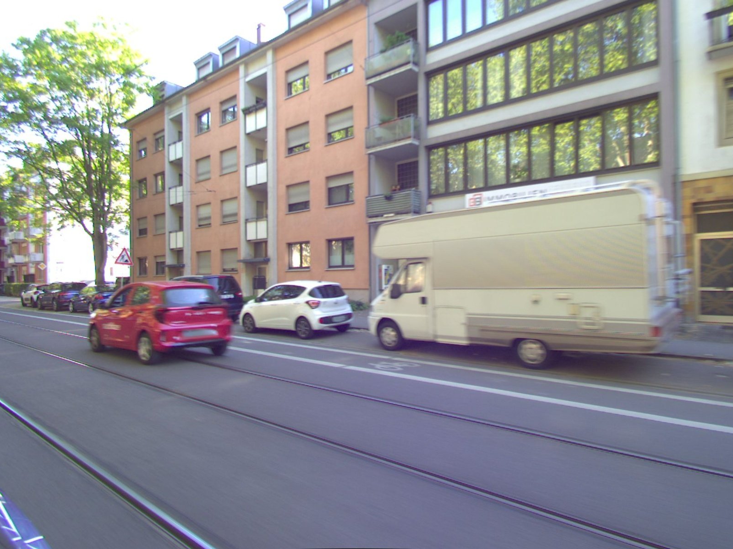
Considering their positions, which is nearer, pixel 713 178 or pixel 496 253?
pixel 496 253

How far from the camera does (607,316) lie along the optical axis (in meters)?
7.05

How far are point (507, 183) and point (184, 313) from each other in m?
11.9

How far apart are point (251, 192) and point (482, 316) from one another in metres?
19.7

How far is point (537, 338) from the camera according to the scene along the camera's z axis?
7.79m

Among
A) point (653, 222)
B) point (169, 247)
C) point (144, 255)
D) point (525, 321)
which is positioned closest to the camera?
point (653, 222)

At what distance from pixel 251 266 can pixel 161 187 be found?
530 inches

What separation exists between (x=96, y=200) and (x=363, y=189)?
2338cm

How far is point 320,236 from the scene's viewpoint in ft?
70.7

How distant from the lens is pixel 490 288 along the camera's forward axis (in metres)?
8.28

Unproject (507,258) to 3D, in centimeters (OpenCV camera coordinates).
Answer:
(249, -28, 813)

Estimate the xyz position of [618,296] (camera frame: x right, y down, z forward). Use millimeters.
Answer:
(3789, 328, 6957)

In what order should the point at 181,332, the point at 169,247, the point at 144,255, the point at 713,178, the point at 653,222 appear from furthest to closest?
the point at 144,255 > the point at 169,247 > the point at 713,178 > the point at 181,332 > the point at 653,222

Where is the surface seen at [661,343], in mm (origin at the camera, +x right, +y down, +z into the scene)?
(4224, 962, 6631)

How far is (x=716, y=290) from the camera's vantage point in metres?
12.6

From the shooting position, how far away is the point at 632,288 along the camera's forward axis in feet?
22.3

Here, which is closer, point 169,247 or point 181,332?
point 181,332

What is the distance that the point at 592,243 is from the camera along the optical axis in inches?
281

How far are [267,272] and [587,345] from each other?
63.8ft

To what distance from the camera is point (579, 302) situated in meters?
7.30

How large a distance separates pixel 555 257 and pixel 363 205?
42.6 feet

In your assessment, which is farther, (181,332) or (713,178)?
(713,178)

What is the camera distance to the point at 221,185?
26956mm
